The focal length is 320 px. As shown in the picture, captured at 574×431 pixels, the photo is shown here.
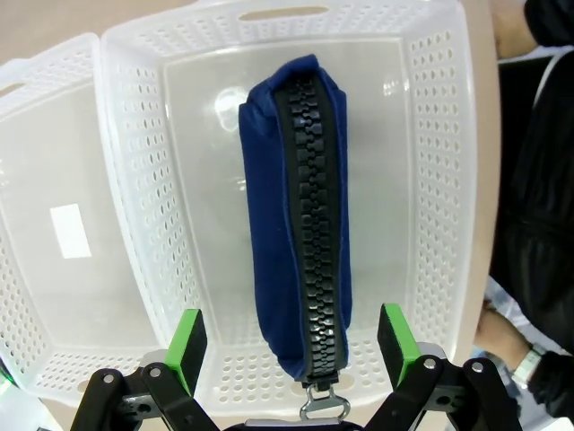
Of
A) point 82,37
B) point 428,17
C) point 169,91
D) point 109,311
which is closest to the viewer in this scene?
point 82,37

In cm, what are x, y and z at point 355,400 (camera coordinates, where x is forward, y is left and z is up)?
(23.1, -5.5, -14.3)

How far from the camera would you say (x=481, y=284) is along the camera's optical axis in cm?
28.8

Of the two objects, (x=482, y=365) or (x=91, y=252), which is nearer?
(x=482, y=365)

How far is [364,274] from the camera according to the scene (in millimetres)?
274

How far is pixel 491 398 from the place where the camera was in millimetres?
71

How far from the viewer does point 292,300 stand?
209mm

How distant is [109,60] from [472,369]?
221mm

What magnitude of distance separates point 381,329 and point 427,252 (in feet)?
0.433

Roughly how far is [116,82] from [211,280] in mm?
177

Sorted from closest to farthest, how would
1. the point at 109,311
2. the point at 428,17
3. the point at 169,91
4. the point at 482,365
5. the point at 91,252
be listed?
the point at 482,365 < the point at 428,17 < the point at 169,91 < the point at 91,252 < the point at 109,311

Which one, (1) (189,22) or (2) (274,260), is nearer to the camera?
(1) (189,22)

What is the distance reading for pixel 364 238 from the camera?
264 mm

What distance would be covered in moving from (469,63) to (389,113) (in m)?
0.083

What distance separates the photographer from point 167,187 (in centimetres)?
22.6

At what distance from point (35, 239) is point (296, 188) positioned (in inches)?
10.79

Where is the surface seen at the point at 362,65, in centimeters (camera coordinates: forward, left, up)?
(22.1, -5.6, 11.7)

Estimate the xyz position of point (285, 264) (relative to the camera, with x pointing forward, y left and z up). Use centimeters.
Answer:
(21.3, 0.1, -2.8)

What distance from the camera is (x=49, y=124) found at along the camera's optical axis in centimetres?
21.9

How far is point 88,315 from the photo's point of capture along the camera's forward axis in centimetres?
28.2

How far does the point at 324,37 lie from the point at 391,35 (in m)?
0.052

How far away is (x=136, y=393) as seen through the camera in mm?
85

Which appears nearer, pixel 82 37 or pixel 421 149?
pixel 82 37
